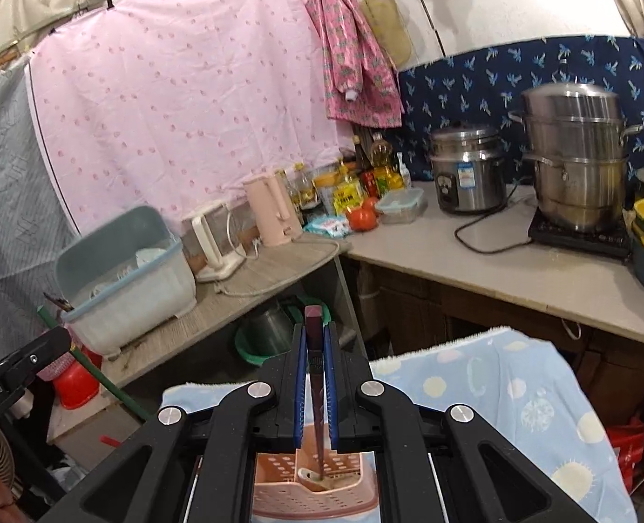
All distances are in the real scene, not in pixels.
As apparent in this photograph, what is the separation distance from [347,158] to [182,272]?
2.699 feet

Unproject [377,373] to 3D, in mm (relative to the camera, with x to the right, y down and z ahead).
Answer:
(93, 185, 448)

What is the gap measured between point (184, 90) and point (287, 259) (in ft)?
2.268

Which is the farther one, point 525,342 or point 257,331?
point 257,331

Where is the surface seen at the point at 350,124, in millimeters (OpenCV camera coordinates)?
(127, -605, 1169)

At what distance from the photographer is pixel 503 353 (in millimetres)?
364

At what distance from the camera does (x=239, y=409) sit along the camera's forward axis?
0.067 meters

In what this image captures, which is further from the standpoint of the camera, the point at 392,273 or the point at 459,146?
the point at 392,273

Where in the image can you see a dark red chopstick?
[313,327]

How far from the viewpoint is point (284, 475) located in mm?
276

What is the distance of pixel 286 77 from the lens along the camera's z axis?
40.15 inches

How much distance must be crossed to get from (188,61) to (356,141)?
0.728 metres

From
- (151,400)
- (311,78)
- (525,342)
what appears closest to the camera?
(525,342)

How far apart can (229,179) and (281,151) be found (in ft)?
0.818

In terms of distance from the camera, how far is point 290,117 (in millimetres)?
1074

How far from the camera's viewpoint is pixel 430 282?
79.9 cm

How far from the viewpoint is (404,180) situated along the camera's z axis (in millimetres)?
1102

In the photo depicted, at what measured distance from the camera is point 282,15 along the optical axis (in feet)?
2.995
